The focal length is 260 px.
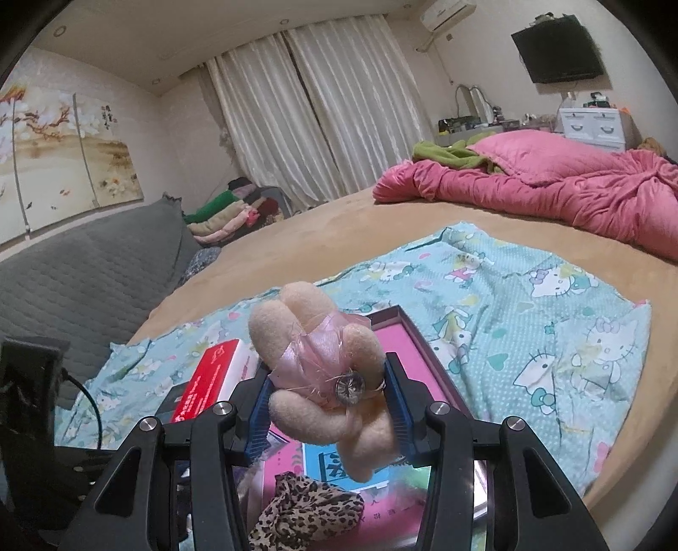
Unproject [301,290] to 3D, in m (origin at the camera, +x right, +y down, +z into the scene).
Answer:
(-0.015, 0.000, 0.121)

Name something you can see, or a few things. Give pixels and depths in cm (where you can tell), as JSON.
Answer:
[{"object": "pink quilt", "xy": [551, 178]}, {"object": "Hello Kitty sheet", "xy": [530, 322], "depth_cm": 26.8}, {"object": "pink ribbon", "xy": [322, 373], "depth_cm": 9.7}]

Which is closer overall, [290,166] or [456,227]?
[456,227]

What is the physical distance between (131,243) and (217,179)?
177.3 centimetres

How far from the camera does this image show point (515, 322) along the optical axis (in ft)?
0.92

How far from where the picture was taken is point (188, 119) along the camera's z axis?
2.21m

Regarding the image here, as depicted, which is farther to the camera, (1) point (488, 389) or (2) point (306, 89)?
(2) point (306, 89)

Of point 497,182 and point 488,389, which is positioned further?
point 497,182

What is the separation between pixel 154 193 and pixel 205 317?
5.945 feet

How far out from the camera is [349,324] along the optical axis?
0.368 feet

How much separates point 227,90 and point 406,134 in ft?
7.00

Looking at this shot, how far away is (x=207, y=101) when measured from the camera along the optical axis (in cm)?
217.3

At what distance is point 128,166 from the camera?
139.0cm

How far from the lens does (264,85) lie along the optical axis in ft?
7.09

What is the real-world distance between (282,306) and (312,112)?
3017 mm

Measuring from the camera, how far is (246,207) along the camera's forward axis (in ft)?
6.43

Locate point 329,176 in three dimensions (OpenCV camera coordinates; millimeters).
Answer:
(-53, -1261, 2715)

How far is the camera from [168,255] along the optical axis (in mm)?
1372
